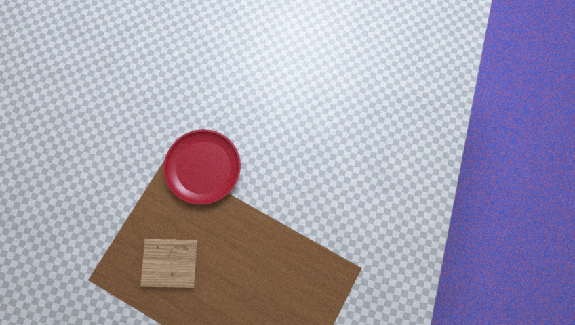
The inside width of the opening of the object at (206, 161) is 16 centimeters.
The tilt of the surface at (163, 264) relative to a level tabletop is 0°.
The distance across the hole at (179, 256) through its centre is 5 centimeters.
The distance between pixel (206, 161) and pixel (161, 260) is 23 centimeters.
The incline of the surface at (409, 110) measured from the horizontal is 0°.
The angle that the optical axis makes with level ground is 78°.
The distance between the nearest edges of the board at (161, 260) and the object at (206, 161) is 7 centimeters.
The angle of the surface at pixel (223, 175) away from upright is 90°.
